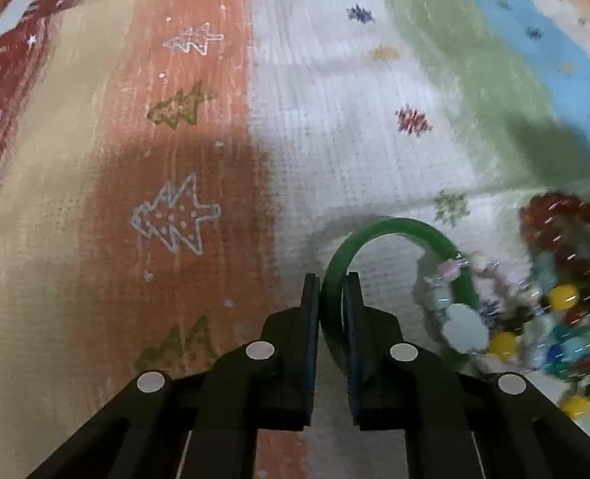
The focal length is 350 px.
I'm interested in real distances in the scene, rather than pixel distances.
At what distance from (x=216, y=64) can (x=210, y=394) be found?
0.638ft

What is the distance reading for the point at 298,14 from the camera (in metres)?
0.223

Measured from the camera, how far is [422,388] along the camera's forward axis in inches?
2.64

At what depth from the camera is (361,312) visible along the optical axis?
100 millimetres

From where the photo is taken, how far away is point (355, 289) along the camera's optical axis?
4.45 inches

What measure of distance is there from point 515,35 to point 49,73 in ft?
1.330

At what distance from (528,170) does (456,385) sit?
0.172 metres

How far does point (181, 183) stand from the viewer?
164 millimetres

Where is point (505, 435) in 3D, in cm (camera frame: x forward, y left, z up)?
(5.2, -3.9, -4.0)

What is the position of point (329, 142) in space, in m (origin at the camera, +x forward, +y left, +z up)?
(0.177, -0.018, 0.050)

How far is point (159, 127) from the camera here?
0.177 m

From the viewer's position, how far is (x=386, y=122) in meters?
0.184

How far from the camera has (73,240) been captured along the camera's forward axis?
151 mm

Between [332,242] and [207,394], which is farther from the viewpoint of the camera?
[332,242]

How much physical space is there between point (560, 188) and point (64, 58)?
0.370 m

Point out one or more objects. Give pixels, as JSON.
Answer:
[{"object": "green bangle", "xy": [385, 230]}, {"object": "pale pastel bead bracelet", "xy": [461, 326]}]

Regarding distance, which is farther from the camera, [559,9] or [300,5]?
[559,9]

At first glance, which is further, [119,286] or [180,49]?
[180,49]
